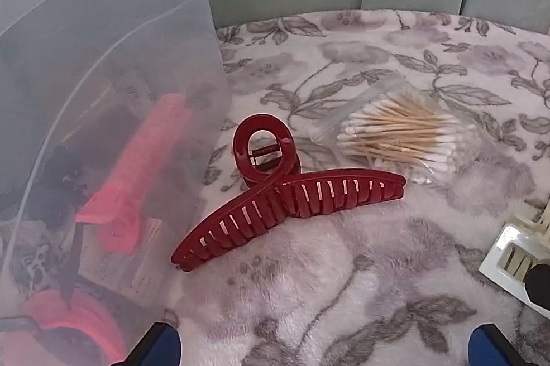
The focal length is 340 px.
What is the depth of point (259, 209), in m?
0.168
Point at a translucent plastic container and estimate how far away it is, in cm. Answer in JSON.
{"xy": [80, 97], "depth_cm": 8.9}
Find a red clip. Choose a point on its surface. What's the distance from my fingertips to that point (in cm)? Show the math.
Where the fingertips would meet: pixel (321, 317), depth ≈ 13.1 cm
Red clip: pixel (278, 193), depth ≈ 17.1 cm
Ahead = object depth - fingertip depth = 17.1 - 13.1 = 4.0 cm
Right of the fingertips ≈ -2.1 cm
Down from the fingertips ≈ -5.2 cm
Total distance = √(ahead² + right² + down²) = √(4.0² + (-2.1)² + (-5.2)²) = 6.9 cm
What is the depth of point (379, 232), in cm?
18.2
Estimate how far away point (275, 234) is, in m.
0.187
